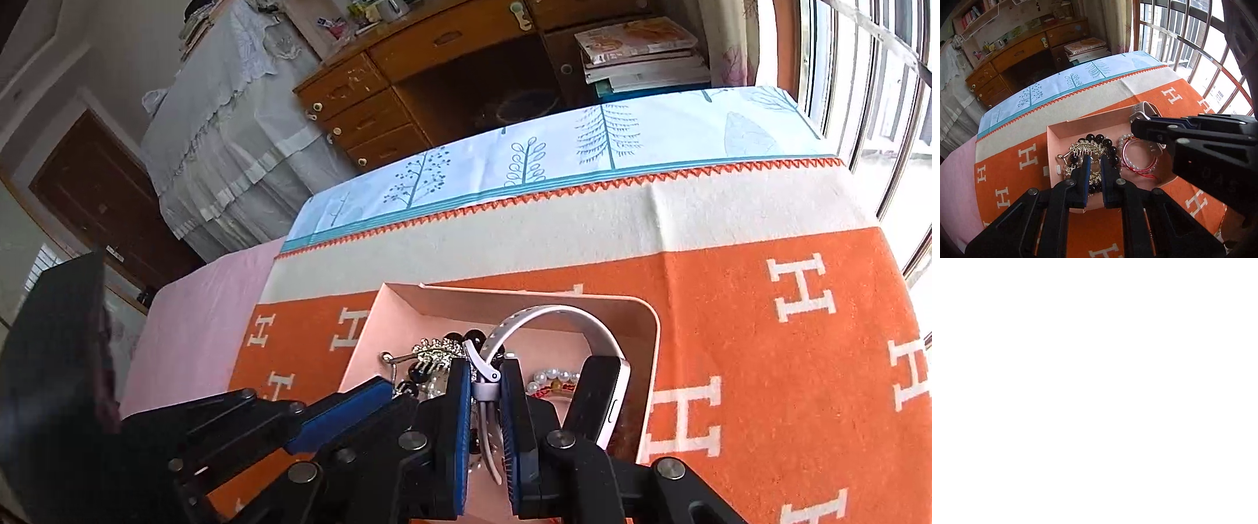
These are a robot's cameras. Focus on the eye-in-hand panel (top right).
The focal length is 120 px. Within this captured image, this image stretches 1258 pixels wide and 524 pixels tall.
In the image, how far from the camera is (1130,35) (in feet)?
1.582

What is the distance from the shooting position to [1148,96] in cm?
25.5

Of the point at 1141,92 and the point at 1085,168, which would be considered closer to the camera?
the point at 1085,168

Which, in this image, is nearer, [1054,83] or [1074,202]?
[1074,202]

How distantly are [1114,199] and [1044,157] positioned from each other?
0.579 feet

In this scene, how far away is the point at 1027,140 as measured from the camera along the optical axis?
229 mm

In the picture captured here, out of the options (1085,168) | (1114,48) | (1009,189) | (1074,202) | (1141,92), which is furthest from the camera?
(1114,48)

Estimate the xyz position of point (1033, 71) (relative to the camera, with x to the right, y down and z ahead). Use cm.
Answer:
(-64.7, -55.2, 105.6)

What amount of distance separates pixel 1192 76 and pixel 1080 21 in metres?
0.865

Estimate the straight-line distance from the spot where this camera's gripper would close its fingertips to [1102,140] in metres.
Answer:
0.069

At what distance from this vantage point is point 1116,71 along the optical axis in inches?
12.46

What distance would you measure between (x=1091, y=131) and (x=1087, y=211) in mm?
138

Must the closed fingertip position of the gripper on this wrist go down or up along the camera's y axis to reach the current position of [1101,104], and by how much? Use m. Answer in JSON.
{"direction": "up", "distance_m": 0.077}

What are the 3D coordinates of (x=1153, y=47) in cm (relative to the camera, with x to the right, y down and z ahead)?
(39.7, -52.4, 64.6)

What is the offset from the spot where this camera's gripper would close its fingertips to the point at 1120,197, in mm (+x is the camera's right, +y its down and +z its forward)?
(16, 12, -63)

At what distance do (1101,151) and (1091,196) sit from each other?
72 millimetres

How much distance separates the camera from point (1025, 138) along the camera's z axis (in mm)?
232

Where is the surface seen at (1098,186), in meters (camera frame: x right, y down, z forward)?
(0.004, 0.088, 0.159)

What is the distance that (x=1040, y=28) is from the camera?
2.493 ft

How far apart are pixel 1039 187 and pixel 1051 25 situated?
1.068 m

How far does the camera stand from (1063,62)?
92.2 cm

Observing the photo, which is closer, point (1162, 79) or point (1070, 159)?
point (1070, 159)

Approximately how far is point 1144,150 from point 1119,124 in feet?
0.216

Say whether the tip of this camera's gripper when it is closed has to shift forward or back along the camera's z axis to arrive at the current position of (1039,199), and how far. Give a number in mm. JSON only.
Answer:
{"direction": "back", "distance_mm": 71}

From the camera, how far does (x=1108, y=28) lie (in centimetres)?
55.0

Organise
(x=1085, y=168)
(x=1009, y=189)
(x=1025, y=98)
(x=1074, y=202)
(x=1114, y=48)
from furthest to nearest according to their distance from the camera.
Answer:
1. (x=1114, y=48)
2. (x=1025, y=98)
3. (x=1009, y=189)
4. (x=1085, y=168)
5. (x=1074, y=202)

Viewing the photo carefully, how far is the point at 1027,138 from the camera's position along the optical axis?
23.2 cm
